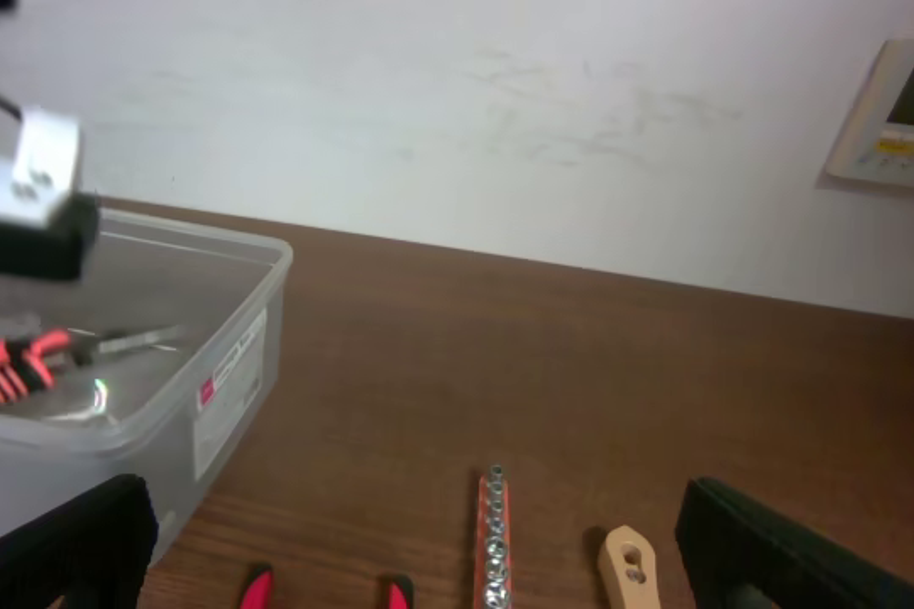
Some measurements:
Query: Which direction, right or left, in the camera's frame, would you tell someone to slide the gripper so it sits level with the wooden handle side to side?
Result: right
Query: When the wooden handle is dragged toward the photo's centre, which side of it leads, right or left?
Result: left
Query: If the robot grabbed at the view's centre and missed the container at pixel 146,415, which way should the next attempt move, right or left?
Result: left
